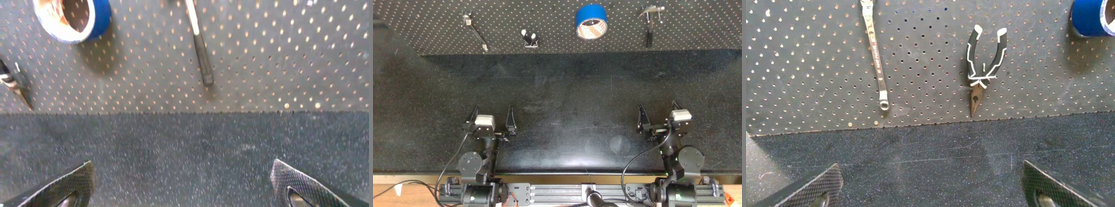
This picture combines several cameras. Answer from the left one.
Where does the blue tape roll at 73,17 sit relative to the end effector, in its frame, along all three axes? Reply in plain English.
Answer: The hand-frame displacement from the fingertips to the blue tape roll at 73,17 is 19.0 cm to the left, 5.6 cm up and 27.0 cm forward.
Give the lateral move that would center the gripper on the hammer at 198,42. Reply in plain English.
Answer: To be in line with the hammer at 198,42, the fingertips should slide 1.9 cm to the right.
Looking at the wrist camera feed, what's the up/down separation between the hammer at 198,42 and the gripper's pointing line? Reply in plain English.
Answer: In the eye-in-hand camera, the up/down gap between the gripper's aim and the hammer at 198,42 is 1.9 cm up.
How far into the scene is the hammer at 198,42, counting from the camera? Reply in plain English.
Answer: From the viewpoint of this photo, the hammer at 198,42 is 30.1 cm away.
